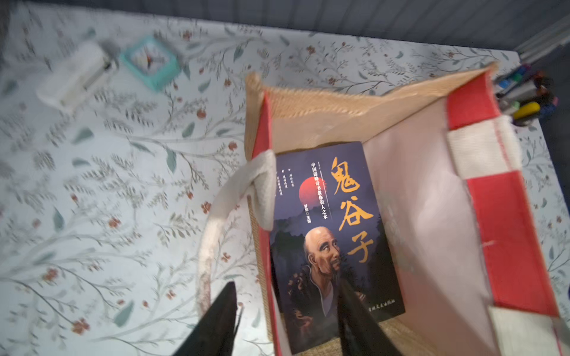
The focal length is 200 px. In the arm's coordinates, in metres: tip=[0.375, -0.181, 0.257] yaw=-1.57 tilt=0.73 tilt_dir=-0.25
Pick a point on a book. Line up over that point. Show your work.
Book: pixel (329, 242)
Spot straight below the gripper: (274, 276)
Offset right in the image ~ 0.076 m
Offset up in the image ~ 0.012 m
Image right, in the arm's axes = (cos(yaw), sin(yaw)) = (cos(-1.57), sin(-1.57)) = (0.001, -1.000)
Image up, in the arm's axes = (-sin(yaw), cos(yaw)) = (1.000, 0.001)
Move = offset right * image right + offset up * image up = 0.076 * (0.001, -1.000) + 0.012 * (1.000, 0.001) = (0.012, -0.076) m
Goal = tip + move = (0.375, -0.181) + (0.012, -0.076) = (0.387, -0.257) m
Distance to move = sqrt(0.012**2 + (-0.076)**2) = 0.077 m
Lined up before moving (within 0.02 m)? 0.077 >= 0.02, so no
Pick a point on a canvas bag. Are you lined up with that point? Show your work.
Canvas bag: pixel (442, 150)
Spot straight below the gripper: (274, 276)
Offset right in the image ~ 0.151 m
Offset up in the image ~ 0.090 m
Image right, in the arm's axes = (cos(yaw), sin(yaw)) = (cos(-1.57), sin(-1.57)) = (0.001, -1.000)
Image up, in the arm's axes = (-sin(yaw), cos(yaw)) = (1.000, 0.001)
Move = offset right * image right + offset up * image up = 0.151 * (0.001, -1.000) + 0.090 * (1.000, 0.001) = (0.090, -0.151) m
Goal = tip + move = (0.375, -0.181) + (0.090, -0.151) = (0.465, -0.332) m
Distance to move = sqrt(0.090**2 + (-0.151)**2) = 0.176 m
Lined up (within 0.02 m)? 0.176 >= 0.02, so no
